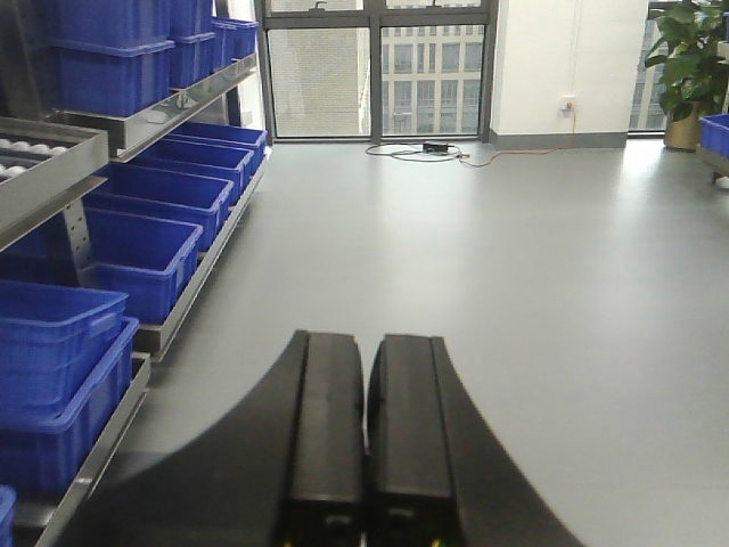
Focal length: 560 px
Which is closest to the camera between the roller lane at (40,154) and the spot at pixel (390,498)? The spot at pixel (390,498)
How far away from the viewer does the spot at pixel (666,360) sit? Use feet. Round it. 6 ft
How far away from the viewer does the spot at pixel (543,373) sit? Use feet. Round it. 5 ft
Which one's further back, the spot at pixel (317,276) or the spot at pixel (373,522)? The spot at pixel (317,276)
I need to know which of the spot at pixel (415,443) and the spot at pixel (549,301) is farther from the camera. The spot at pixel (549,301)
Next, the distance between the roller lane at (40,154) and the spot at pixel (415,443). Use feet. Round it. 3 ft
